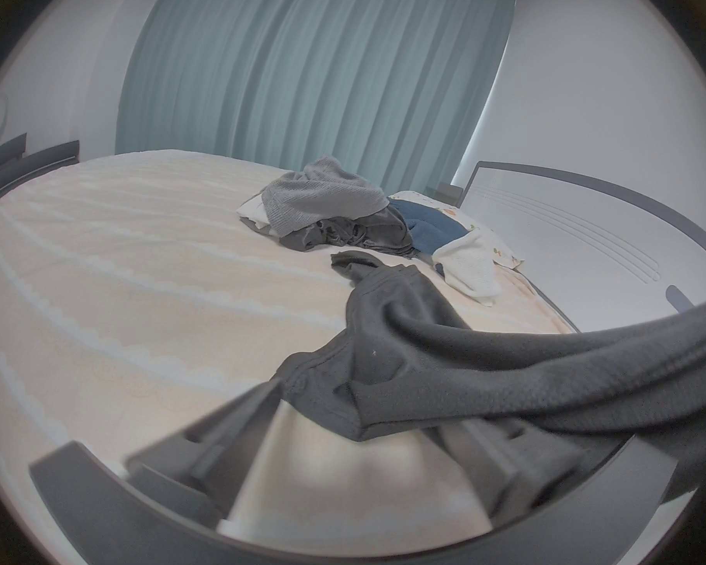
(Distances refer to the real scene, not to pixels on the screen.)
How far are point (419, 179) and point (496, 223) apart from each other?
0.834m

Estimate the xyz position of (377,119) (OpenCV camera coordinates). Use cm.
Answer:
(16.9, -111.5, 114.4)

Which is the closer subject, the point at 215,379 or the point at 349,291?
the point at 215,379

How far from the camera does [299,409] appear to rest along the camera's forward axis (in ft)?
0.364

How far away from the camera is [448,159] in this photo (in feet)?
4.255

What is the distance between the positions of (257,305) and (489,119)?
1.693m

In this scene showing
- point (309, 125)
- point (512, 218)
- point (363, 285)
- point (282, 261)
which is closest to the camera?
point (363, 285)

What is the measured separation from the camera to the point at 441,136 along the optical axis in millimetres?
1206

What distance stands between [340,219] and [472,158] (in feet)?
4.532

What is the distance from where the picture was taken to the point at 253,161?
1285 mm

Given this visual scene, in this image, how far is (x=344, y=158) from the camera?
1291 mm

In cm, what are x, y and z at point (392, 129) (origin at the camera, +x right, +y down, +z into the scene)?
(27.9, -106.1, 118.2)

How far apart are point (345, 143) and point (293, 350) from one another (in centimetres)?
149.1

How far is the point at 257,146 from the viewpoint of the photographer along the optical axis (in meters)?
1.225

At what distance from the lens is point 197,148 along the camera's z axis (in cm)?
118.4

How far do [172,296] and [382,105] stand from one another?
157.8cm

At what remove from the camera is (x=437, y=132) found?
3.906ft

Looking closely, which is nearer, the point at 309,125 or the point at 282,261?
the point at 282,261

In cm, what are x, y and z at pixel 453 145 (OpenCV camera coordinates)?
(75.0, -102.2, 123.4)

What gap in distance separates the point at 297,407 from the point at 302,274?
15.1cm

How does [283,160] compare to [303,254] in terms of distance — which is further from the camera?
[283,160]

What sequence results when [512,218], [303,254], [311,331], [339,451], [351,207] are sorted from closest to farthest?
[339,451]
[311,331]
[303,254]
[351,207]
[512,218]

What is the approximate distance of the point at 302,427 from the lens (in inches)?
4.02
